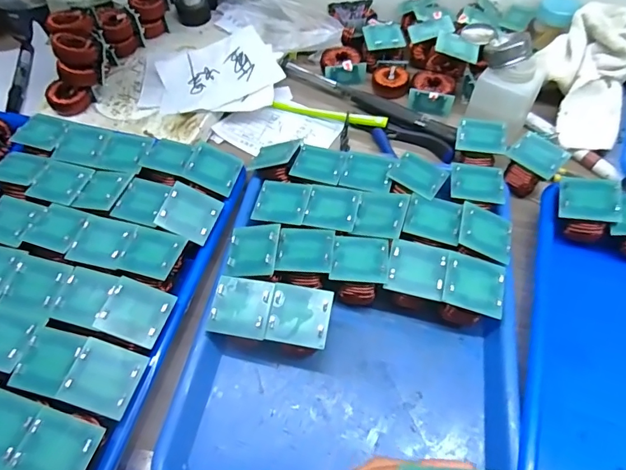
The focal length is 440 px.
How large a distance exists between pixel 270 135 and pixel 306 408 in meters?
0.31

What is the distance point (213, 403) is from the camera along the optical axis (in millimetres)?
346

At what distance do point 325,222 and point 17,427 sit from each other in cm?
26.7

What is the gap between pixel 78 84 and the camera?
0.49 metres

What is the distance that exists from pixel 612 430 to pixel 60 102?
0.60 metres

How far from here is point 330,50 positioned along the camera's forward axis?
21.80 inches

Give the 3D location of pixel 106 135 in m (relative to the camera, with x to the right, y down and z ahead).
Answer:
(-0.209, -0.101, 0.446)

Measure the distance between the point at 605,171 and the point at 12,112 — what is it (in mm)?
676

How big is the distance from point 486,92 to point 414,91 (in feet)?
0.28

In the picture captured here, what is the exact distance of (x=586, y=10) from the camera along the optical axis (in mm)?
494

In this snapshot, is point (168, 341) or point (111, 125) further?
point (111, 125)

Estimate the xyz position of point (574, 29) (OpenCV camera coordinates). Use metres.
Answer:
(0.292, -0.229, 0.493)

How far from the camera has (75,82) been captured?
486mm

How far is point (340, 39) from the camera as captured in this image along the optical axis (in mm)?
550

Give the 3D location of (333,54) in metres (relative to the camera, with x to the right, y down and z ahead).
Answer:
(0.026, -0.227, 0.553)

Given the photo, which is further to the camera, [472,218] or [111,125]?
[111,125]

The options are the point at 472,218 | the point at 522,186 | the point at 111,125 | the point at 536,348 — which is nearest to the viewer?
the point at 536,348

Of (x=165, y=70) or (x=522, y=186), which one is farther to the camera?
(x=165, y=70)

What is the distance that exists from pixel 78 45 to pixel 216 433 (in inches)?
16.86

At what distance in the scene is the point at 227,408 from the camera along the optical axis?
1.129 ft

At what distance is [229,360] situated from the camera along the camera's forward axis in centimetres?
36.4

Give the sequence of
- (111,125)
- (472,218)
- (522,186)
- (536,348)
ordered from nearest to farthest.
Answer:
(536,348) < (472,218) < (522,186) < (111,125)

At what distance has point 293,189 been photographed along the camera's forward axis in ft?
1.32
